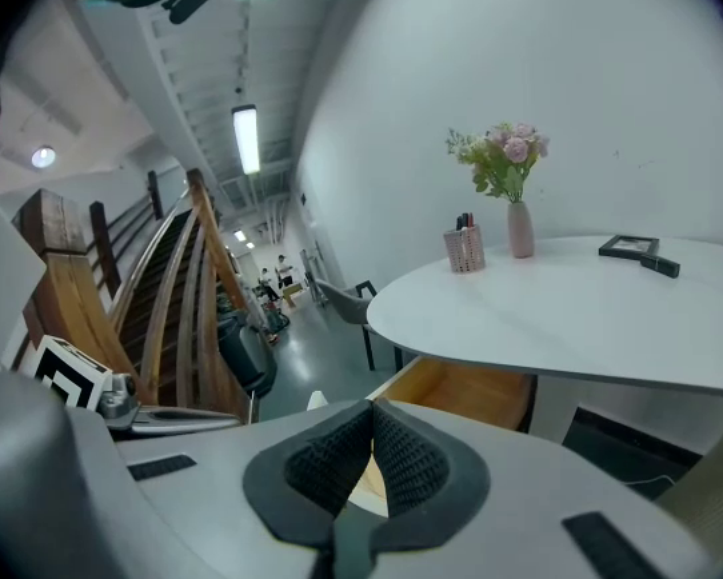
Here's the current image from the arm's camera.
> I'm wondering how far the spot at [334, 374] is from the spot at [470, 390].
approx. 1.419 m
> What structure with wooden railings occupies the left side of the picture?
The structure on the left side of the picture is a staircase.
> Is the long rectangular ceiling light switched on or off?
The long rectangular ceiling light is switched on.
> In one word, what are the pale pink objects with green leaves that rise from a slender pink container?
Flowers
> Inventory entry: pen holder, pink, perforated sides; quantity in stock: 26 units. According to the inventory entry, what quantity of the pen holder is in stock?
The quantity of the pen holder in stock is 26 units.
